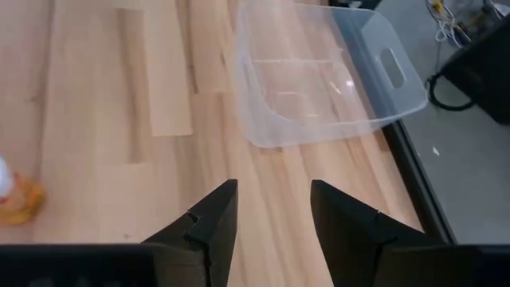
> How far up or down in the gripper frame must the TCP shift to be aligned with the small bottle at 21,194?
4.0 cm down
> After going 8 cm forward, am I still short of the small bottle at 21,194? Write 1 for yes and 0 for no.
0
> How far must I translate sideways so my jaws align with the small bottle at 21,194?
17.4 cm to the left
